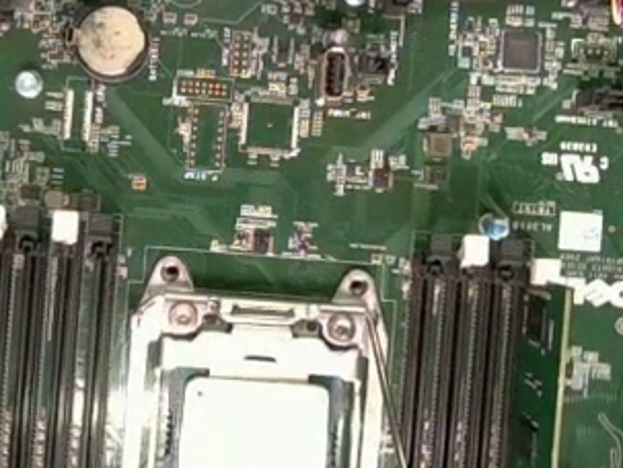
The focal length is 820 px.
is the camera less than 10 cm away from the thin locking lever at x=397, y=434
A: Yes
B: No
B
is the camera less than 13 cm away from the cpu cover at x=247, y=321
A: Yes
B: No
B
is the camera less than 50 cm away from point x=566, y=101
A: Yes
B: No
A
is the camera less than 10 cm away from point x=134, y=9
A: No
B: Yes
A
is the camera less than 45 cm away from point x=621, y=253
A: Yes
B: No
A
